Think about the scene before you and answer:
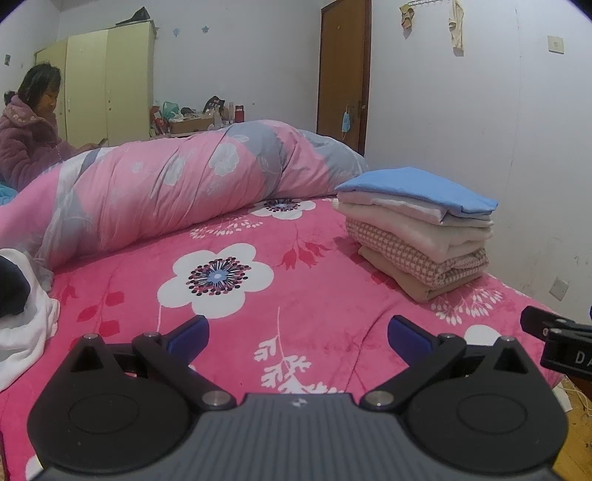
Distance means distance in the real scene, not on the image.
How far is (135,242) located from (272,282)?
43.1cm

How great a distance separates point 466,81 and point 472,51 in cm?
18.9

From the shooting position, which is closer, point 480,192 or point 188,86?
point 480,192

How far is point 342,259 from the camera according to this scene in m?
0.666

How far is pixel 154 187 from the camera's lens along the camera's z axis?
649 mm

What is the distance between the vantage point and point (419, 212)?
0.437 metres

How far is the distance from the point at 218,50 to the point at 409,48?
5.641 ft

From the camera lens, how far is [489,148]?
1097mm

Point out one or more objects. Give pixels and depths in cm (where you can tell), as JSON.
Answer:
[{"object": "seated person", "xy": [26, 130]}, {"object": "yellow wardrobe", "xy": [107, 81], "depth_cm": 143.6}, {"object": "floral bedspread", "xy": [296, 296], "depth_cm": 53.6}, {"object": "rolled pink-and-grey duvet", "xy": [178, 192], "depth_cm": 69.1}]

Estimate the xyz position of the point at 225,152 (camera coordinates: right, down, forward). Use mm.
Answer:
(-217, -305, 774)

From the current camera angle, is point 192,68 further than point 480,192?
Yes

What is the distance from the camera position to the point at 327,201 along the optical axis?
1.027m

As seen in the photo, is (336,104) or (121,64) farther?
(336,104)

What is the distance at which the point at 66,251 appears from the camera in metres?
0.531

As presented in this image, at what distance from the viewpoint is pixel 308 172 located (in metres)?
0.967

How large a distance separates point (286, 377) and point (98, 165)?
0.721 meters

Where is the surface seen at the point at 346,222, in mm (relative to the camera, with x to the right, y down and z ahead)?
(124, -78, 683)

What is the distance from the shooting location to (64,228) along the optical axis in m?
0.506
